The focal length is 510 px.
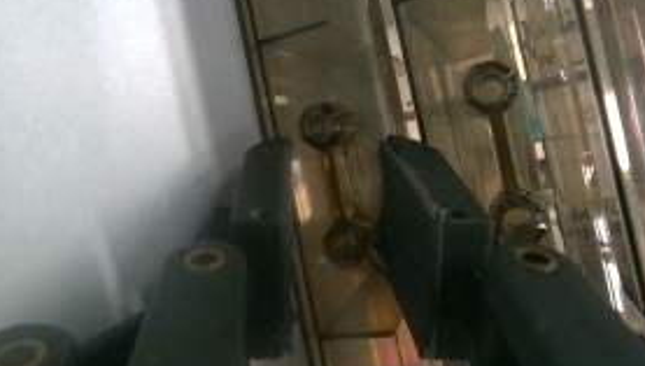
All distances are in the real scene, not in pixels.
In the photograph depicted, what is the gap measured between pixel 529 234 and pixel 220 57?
7.3cm

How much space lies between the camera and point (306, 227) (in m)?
0.106

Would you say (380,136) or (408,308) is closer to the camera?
(408,308)

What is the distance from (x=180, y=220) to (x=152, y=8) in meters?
0.039

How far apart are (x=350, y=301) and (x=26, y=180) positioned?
0.073m

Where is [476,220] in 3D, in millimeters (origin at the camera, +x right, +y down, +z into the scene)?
(21, 5, 70)

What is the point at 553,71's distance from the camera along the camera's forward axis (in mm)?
99

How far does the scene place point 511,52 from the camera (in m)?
0.101

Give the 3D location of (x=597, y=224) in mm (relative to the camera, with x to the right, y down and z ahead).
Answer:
(52, 8, 100)

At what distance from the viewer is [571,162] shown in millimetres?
99

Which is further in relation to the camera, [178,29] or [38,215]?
[178,29]

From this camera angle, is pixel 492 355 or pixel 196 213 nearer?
pixel 492 355

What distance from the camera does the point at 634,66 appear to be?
0.093 m

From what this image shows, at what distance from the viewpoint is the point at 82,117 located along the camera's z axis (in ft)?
0.231

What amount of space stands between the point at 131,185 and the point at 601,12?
9.0cm

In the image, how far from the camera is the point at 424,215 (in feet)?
0.244

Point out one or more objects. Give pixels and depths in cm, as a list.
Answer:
- small bar-shaped drawer handle (336, 185): 10.7 cm

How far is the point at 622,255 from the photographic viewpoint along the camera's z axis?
9.9cm
